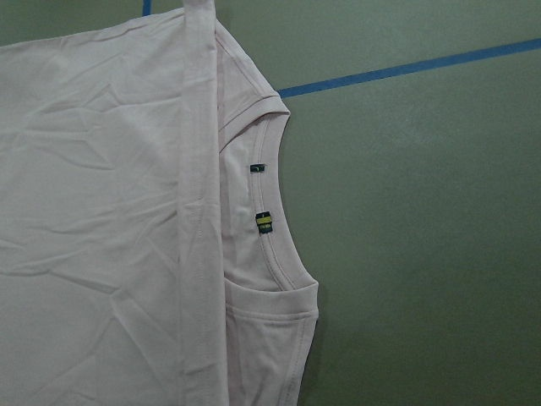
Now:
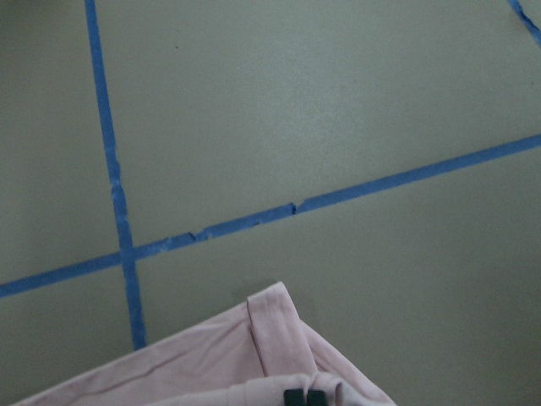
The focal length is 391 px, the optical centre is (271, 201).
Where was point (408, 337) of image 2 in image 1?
[330, 208]
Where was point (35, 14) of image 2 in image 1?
out of view
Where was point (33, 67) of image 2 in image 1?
out of view
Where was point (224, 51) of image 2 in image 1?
out of view
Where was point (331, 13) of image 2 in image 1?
out of view
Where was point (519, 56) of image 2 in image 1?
out of view
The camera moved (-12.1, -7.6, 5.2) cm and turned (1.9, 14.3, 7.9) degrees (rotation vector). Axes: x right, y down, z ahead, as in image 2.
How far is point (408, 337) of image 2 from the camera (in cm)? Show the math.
Match in image 1: (330, 208)
Lens distortion: small
With the camera's turn undone = (330, 208) rotated by (-1.9, -14.3, -7.9) degrees = (233, 220)
Parallax in x = 233 - 408 = -175 px
Pixels from centre = 233 - 271 = -38 px
Depth = (focal length * move right - pixels from centre * move ahead) / parallax = (391 * (-12.1) - (-38) * 5.2) / (-175) = (-4731.1 - (-197.6)) / (-175) = -4533.5 / (-175) = 25.9 cm
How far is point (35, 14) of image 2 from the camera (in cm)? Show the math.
Match in image 1: out of view, so can't triangulate
Depth ~ 38.9 cm
